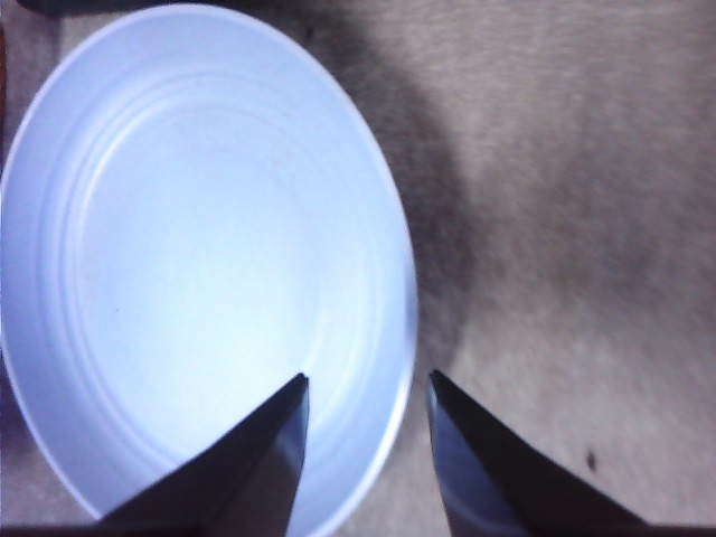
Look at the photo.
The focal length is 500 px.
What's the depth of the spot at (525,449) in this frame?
3.4 inches.

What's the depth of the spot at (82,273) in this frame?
9.1 inches.

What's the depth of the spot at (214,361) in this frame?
8.1 inches.

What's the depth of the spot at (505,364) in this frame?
6.2 inches.

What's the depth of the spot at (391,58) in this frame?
6.7 inches.

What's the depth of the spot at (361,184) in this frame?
6.8 inches.

